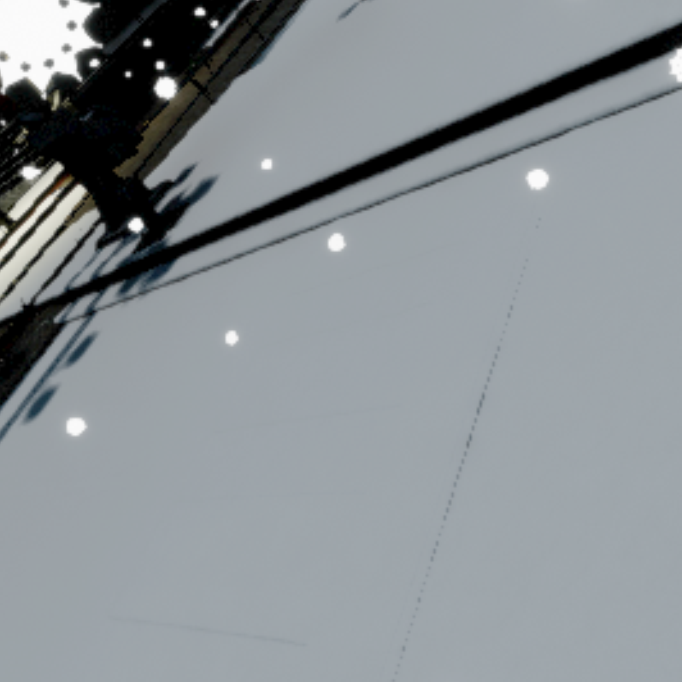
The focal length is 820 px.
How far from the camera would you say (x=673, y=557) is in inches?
127

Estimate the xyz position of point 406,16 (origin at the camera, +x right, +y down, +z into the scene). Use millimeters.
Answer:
(799, -4012, 9625)

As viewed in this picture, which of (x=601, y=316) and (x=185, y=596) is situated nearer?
(x=601, y=316)

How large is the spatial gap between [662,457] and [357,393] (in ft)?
7.07

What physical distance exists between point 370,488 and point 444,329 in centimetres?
112

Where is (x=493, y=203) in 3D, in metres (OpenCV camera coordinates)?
(1.07, -1.00, 5.76)

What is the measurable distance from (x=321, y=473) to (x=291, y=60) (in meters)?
8.92

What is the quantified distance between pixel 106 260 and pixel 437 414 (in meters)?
7.36

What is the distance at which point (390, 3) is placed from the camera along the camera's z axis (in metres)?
10.6

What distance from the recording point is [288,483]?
5.16 m

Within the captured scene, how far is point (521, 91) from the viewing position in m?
6.08

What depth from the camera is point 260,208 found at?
8.33 m

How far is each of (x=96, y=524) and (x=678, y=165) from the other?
482cm

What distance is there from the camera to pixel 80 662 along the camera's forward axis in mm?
5330

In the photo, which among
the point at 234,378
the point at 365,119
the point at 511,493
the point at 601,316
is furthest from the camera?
the point at 365,119

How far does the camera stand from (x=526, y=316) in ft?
15.4

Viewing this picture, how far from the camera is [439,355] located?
501 centimetres

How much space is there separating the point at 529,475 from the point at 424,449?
28.6 inches

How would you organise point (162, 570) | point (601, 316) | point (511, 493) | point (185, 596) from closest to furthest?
point (511, 493) → point (601, 316) → point (185, 596) → point (162, 570)

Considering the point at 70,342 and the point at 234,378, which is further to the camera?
the point at 70,342

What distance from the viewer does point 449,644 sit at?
11.9ft

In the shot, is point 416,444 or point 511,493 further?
point 416,444

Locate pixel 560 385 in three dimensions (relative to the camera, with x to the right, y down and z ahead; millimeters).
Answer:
(1065, 185, 4173)
